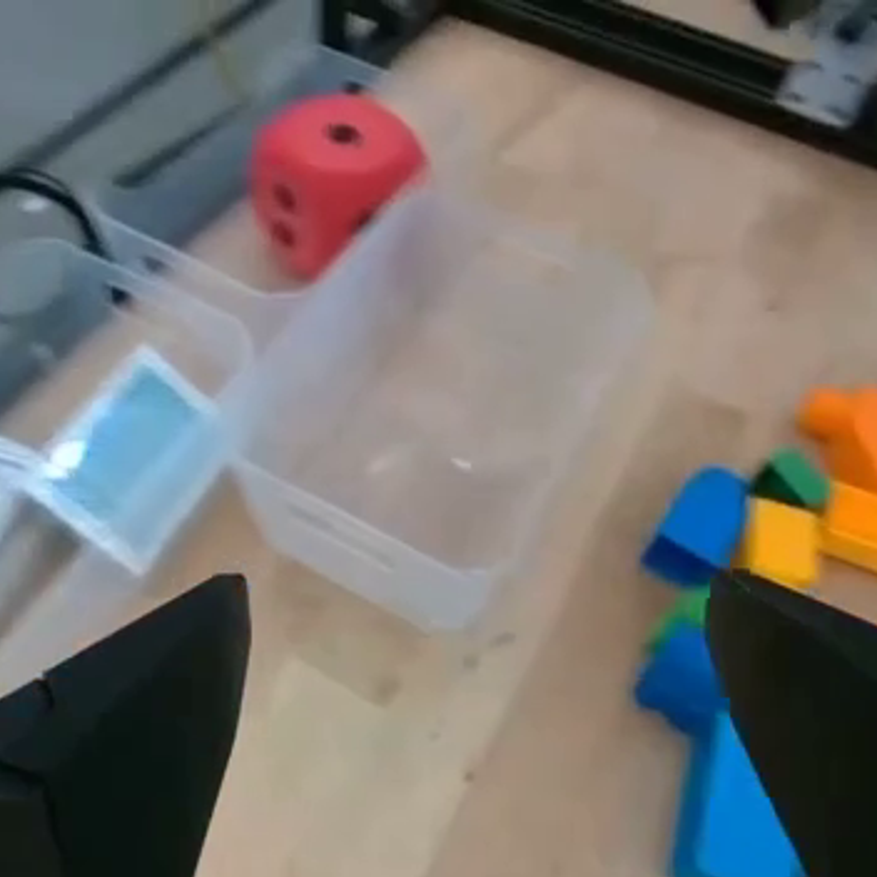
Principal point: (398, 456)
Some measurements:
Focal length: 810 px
Estimate the position of the red die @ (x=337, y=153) with respect to the gripper's fingertips: three numbers x, y, z in centimetres, camera axes x right, y down, z forward.
(-4.3, -18.5, 32.9)

